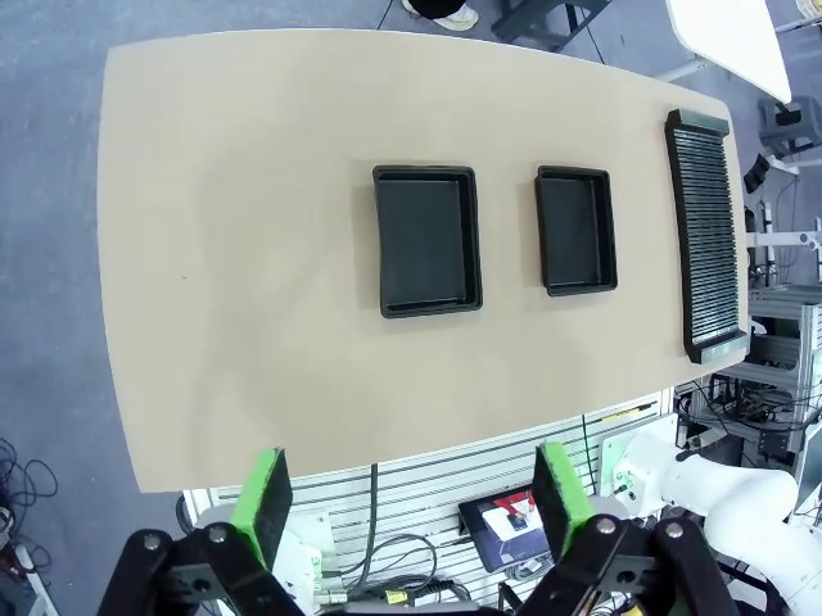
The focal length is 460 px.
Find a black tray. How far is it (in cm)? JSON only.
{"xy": [427, 204], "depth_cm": 60.3}
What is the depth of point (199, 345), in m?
0.526
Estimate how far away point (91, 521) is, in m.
1.232
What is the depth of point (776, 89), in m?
0.894
